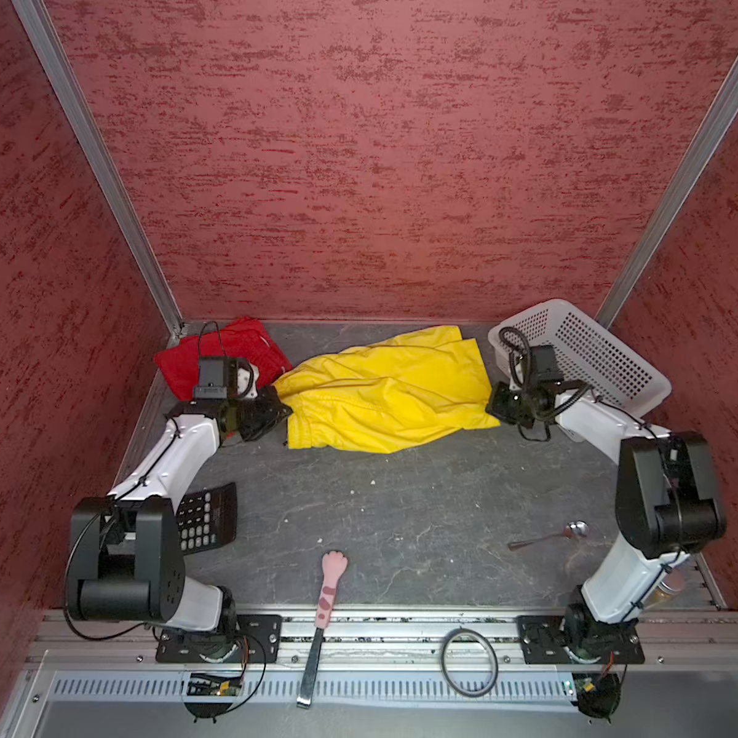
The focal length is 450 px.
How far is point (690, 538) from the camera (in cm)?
49.5
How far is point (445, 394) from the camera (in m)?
1.080
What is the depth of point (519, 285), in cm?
117.4
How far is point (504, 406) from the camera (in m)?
0.882
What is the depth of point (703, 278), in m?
0.909
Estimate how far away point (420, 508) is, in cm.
90.9
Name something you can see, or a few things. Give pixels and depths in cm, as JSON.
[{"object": "black calculator", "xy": [219, 518], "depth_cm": 86.0}, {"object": "metal spoon", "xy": [575, 530], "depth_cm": 85.4}]
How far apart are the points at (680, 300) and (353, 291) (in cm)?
75.7
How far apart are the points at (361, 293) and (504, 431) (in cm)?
50.7
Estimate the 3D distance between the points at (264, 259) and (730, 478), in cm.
107.9
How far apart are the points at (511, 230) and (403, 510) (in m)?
0.680
